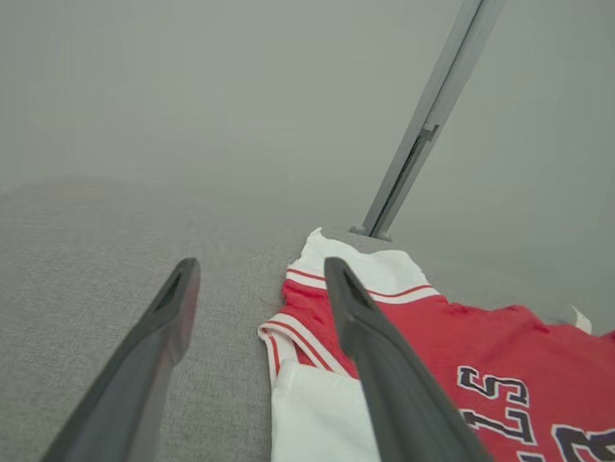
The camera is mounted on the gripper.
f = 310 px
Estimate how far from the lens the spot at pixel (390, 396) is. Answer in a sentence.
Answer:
The spot at pixel (390, 396) has a depth from the camera of 6.4 cm.
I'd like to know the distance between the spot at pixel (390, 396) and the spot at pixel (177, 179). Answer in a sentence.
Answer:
The segment joining the spot at pixel (390, 396) and the spot at pixel (177, 179) has a length of 74.8 cm.
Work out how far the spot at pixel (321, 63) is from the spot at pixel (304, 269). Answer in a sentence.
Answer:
As the crow flies, the spot at pixel (321, 63) to the spot at pixel (304, 269) is 48.2 cm.
